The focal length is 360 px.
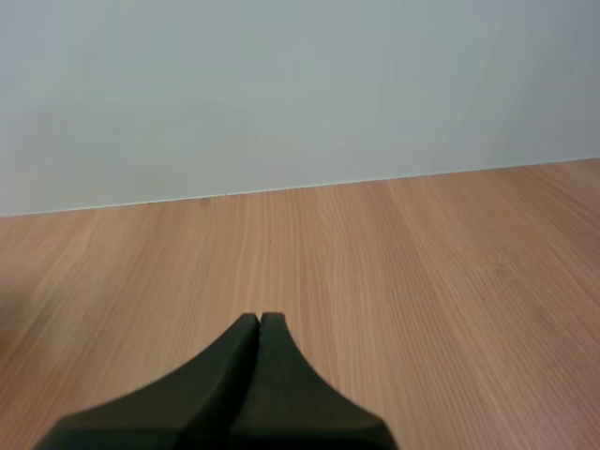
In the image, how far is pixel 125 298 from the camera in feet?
1.020

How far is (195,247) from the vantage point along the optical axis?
362mm

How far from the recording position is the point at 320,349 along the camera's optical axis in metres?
0.253

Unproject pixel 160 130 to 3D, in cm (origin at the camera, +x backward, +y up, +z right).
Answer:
(-38.7, 10.5, -15.1)

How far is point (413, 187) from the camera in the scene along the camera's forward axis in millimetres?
415

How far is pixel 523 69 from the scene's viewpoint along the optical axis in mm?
368

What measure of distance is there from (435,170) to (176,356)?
0.343m

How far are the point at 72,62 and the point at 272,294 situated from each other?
0.958 feet

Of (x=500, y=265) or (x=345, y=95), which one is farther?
(x=345, y=95)

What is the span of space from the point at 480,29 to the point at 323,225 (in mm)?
240

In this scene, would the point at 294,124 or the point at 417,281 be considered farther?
the point at 294,124

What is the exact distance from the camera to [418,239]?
0.340 m

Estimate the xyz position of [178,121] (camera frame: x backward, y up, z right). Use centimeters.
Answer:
(-38.2, 11.3, -13.0)

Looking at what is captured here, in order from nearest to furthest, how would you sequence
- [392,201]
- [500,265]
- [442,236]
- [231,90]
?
[500,265] < [442,236] < [231,90] < [392,201]

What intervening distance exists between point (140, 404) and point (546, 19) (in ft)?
1.461

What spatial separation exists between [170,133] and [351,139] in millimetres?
197

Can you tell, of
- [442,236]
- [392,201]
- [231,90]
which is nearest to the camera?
[442,236]

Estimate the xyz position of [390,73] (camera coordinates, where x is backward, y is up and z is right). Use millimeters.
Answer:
(-364, 156, 89)

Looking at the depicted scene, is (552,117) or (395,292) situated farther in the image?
(552,117)

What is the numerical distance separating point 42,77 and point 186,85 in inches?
5.39

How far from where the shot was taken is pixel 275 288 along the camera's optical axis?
12.02 inches

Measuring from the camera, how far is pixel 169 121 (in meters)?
0.381

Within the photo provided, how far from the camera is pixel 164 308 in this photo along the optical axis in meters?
0.298
